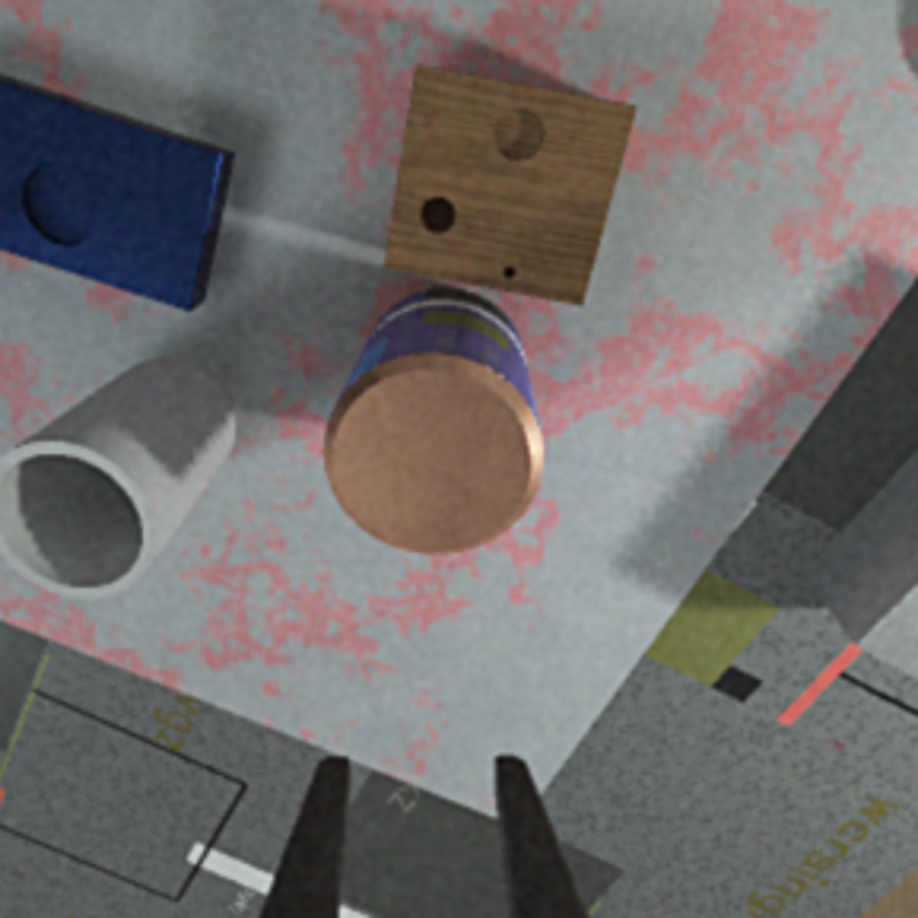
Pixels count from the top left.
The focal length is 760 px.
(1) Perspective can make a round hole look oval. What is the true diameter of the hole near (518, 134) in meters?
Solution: 0.018
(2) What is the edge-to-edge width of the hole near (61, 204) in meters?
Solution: 0.034
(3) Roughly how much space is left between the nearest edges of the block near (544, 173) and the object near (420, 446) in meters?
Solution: 0.009
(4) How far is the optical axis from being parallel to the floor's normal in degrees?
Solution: 24
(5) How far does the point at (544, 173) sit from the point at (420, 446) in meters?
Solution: 0.115
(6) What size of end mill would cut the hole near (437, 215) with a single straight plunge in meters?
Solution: 0.014
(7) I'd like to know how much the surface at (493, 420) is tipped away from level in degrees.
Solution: 1
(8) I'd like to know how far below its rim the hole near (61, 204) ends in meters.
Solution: 0.006
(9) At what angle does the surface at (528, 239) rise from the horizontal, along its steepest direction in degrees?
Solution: 0
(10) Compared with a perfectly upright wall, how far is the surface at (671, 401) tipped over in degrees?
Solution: 90
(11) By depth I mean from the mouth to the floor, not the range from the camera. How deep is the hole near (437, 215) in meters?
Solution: 0.015
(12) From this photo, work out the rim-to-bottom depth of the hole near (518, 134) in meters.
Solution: 0.004
